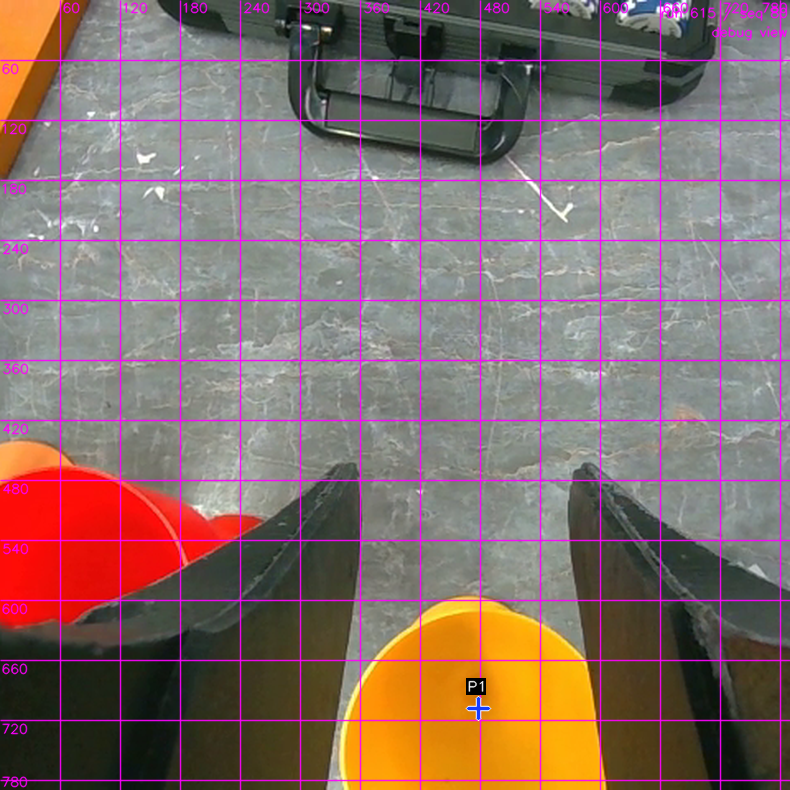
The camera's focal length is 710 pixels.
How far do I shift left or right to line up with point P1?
0.3 centimeters to the right.
